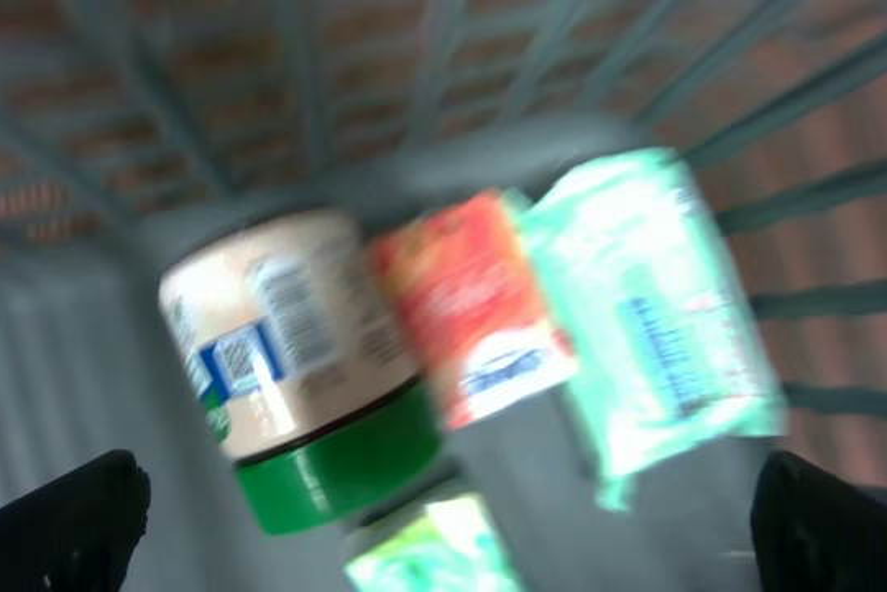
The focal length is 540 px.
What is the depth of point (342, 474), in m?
0.14
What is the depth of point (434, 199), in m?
0.22
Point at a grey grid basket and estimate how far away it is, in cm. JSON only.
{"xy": [92, 114], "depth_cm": 12.9}
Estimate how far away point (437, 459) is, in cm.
21.3
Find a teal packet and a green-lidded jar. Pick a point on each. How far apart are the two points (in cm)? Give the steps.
Teal packet: pixel (672, 385), depth ≈ 20.0 cm
Green-lidded jar: pixel (311, 393), depth ≈ 14.3 cm
Offset in the image plane ≈ 12.5 cm
Depth offset = 20.0 - 14.3 = 5.7 cm
Total distance = √(offset in the image plane² + depth offset²) = √(12.5² + 5.7²) = 13.7 cm
